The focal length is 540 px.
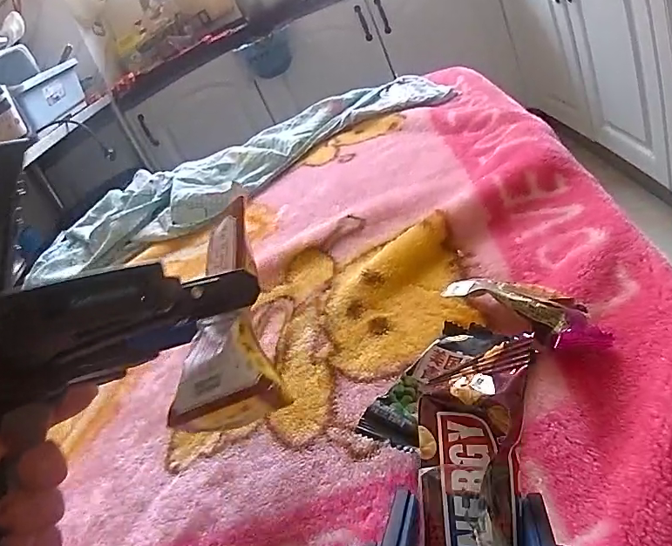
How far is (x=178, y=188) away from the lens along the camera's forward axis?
0.648 m

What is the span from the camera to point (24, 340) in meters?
0.165

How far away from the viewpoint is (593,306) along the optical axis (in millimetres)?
244

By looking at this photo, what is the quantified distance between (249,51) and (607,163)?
3.722ft

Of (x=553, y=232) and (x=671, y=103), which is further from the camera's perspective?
(x=671, y=103)

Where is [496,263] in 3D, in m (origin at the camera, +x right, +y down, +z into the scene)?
(0.094, -0.007, 0.307)

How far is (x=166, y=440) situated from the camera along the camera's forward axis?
0.313 m

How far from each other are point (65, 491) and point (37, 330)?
22.5 cm

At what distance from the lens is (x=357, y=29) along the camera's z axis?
1611 millimetres

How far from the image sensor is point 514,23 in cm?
157.1

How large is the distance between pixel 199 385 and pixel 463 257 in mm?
177

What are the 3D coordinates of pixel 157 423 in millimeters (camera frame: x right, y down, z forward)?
(-123, 93, 334)

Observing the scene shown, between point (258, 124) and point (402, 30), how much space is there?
1.794 ft

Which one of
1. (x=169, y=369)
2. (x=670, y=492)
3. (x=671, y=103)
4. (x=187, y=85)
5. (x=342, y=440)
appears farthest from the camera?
(x=187, y=85)

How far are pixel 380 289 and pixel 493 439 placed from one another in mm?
225

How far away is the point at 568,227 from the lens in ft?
1.003

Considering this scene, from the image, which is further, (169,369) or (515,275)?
(169,369)

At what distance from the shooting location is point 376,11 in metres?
1.590

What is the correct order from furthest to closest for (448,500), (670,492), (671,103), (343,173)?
1. (671,103)
2. (343,173)
3. (670,492)
4. (448,500)

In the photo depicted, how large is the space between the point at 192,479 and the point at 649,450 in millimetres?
232

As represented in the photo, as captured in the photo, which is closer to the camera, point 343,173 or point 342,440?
point 342,440

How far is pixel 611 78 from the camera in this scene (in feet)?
3.723

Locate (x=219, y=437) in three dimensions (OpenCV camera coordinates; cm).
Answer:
(-7.0, 9.0, 29.2)
